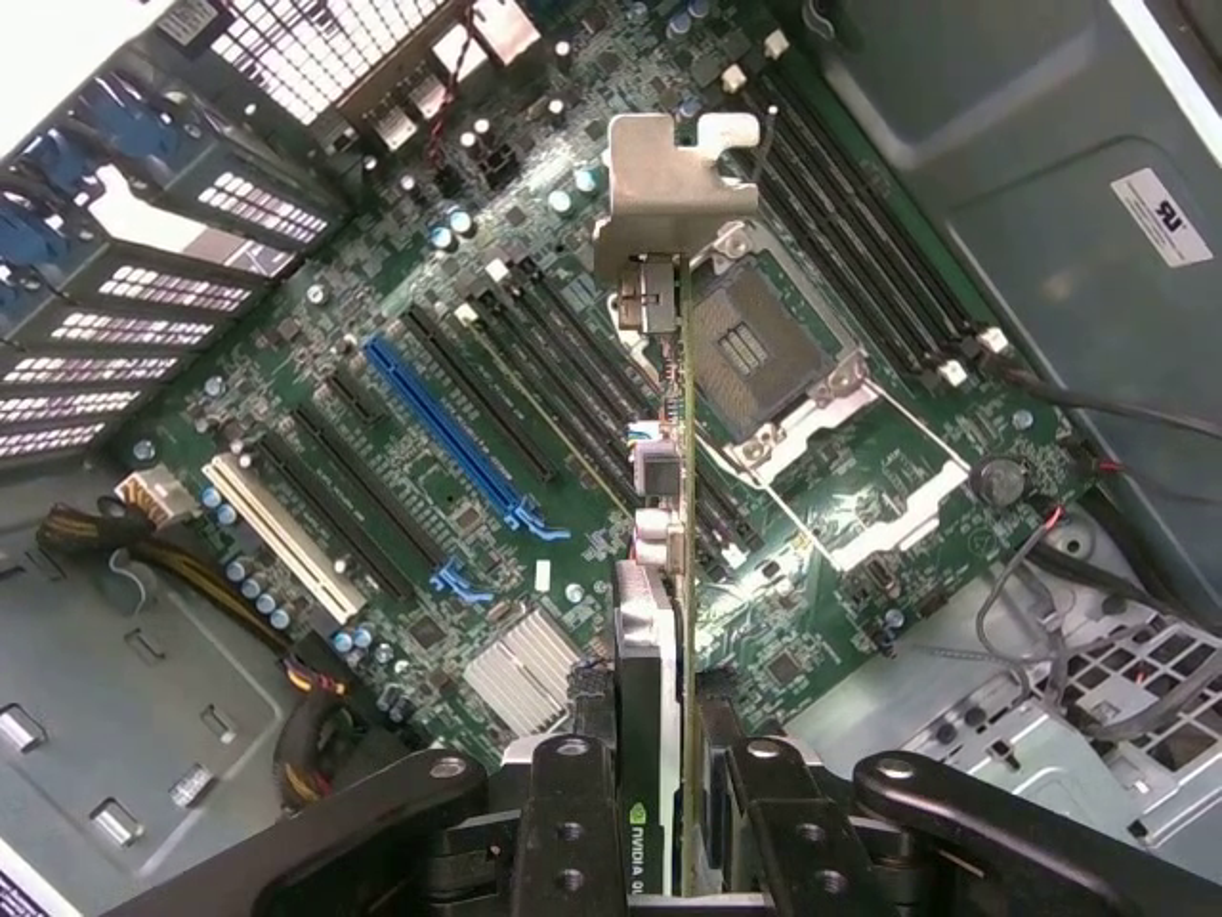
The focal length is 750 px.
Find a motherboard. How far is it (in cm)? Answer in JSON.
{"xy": [405, 444], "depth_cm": 31.7}
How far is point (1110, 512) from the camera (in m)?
0.34
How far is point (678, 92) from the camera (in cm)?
29.8
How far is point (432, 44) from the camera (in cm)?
27.0
